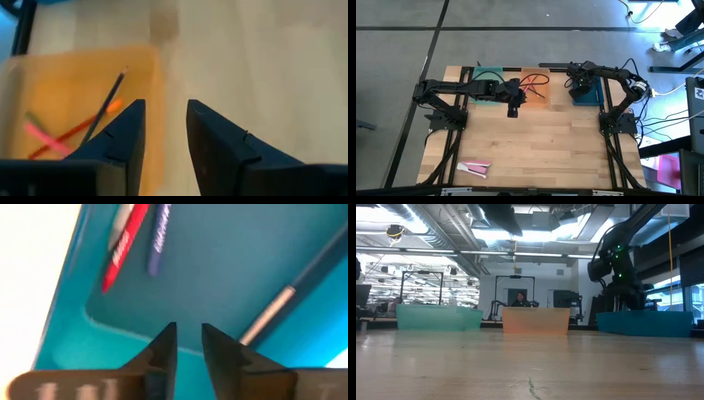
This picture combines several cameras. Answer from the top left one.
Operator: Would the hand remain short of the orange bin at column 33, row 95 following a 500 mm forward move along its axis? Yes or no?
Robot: no
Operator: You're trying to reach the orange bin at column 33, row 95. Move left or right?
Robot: left
